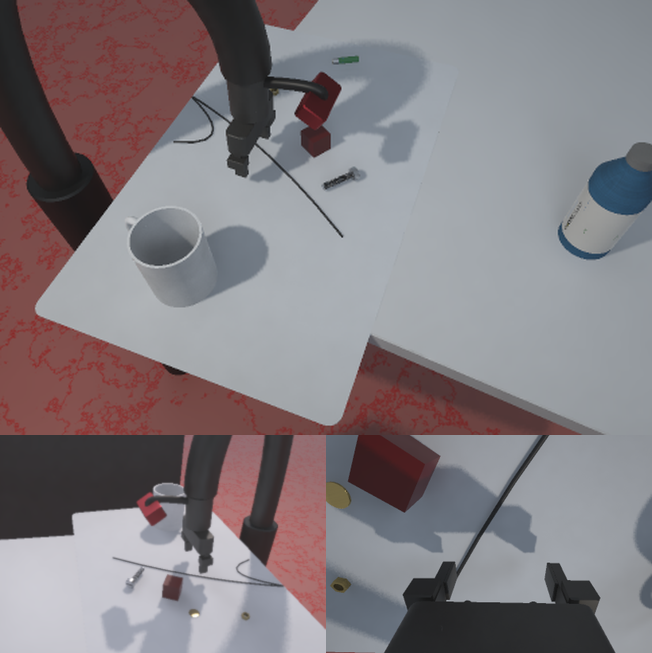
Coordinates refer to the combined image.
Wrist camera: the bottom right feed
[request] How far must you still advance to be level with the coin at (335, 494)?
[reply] Approx. 1.5 cm.
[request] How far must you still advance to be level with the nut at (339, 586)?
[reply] Approx. 1.9 cm.
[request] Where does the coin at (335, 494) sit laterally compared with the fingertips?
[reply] 11.7 cm to the left.
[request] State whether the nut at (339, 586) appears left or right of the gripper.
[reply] Left.
